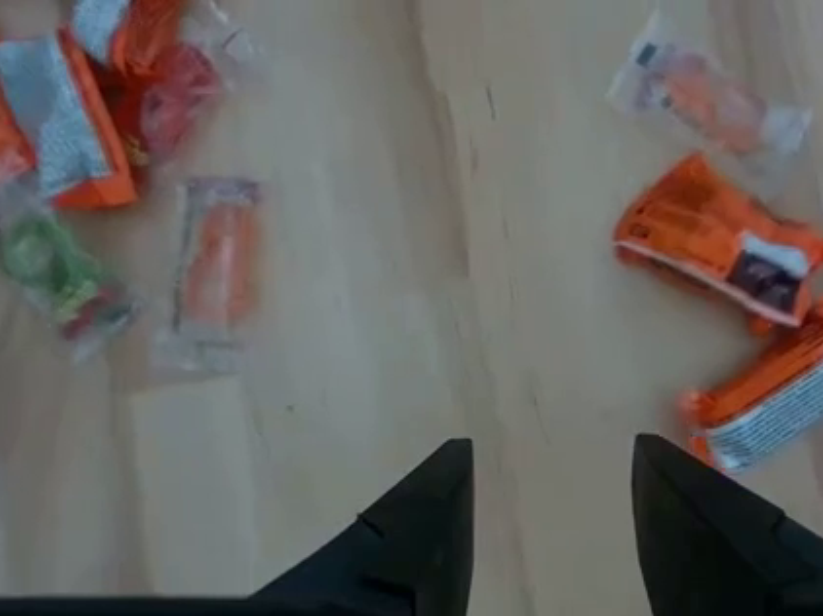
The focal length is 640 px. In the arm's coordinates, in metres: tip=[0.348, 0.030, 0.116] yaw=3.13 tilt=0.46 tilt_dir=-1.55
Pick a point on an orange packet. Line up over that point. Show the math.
Orange packet: at (816, 369)
Going straight down, the gripper lands at: (512, 437)
Gap right in the image ≈ 0.106 m
Gap up in the image ≈ 0.024 m
Image right, in the arm's axes = (cos(yaw), sin(yaw)) = (cos(3.13), sin(3.13)) = (-1.000, 0.012)
Image up, in the arm's axes = (-sin(yaw), cos(yaw)) = (-0.012, -1.000)
Move = gap right × image right + gap up × image up = 0.106 × (-1.000, 0.012) + 0.024 × (-0.012, -1.000) = (-0.106, -0.023) m
Target = tip + move = (0.348, 0.030) + (-0.106, -0.023) = (0.242, 0.007) m
Length of the move = √((-0.106)² + (-0.023)²) = 0.108 m
Lined up already (within 0.02 m)? 0.108 ≥ 0.02, so no
